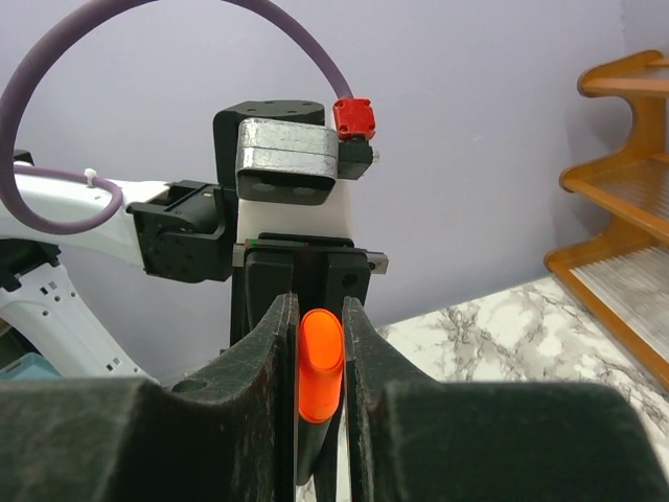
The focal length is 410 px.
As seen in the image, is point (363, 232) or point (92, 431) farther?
point (363, 232)

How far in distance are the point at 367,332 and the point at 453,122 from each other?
0.604 m

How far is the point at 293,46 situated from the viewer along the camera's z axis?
0.586m

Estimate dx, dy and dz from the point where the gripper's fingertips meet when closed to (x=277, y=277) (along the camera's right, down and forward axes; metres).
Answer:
(-0.021, -0.009, 0.037)

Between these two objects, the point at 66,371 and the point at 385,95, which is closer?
the point at 66,371

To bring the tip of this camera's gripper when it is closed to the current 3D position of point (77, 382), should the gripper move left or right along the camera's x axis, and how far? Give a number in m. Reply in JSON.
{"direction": "left", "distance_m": 0.016}

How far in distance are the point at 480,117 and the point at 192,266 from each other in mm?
522

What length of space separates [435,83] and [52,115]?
57.6 cm

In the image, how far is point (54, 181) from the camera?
0.336 meters

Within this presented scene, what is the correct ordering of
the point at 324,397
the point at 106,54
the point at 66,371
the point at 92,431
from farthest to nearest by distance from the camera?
the point at 106,54
the point at 66,371
the point at 324,397
the point at 92,431

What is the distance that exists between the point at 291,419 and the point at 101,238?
288mm

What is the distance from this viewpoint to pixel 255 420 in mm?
62

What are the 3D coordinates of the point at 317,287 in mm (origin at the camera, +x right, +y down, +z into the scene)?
(-10, 17, 206)

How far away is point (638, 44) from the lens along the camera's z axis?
581 mm

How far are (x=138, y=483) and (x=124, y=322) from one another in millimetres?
829

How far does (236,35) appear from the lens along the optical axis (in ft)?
1.895

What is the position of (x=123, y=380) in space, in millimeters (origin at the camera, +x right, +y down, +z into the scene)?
(-18, 11, 35)

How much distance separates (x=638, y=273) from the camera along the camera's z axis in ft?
2.031

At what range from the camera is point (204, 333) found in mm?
777

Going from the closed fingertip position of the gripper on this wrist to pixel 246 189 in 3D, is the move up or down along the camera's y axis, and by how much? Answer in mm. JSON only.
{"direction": "up", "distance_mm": 47}

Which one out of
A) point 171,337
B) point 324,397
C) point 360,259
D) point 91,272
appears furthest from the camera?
point 171,337

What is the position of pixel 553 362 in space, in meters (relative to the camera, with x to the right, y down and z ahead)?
(0.278, 0.140, 0.524)

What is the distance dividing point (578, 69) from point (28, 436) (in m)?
0.761

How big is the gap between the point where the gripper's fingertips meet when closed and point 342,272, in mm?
45

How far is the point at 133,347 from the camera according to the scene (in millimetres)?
784

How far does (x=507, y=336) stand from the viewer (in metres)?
0.597

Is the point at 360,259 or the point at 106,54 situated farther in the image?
the point at 106,54
